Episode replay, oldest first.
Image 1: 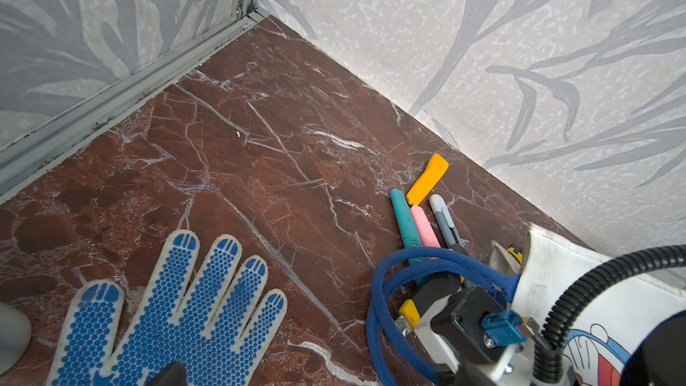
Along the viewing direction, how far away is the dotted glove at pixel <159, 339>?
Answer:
Around 8.2 in.
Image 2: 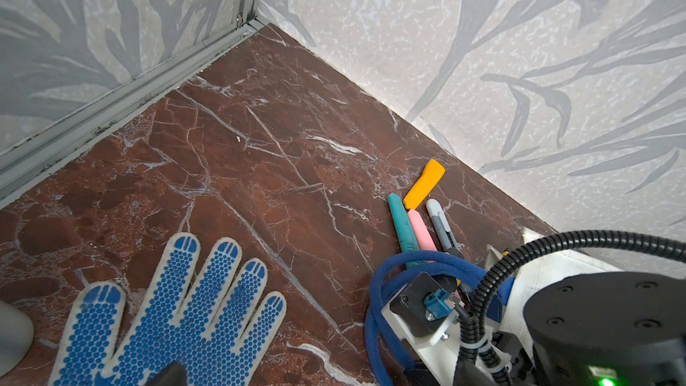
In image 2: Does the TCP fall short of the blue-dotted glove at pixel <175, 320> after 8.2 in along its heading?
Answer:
No.
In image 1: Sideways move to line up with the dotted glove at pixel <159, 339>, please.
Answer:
Left by 5.1 in.
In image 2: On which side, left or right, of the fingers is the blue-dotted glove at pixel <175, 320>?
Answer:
Left.
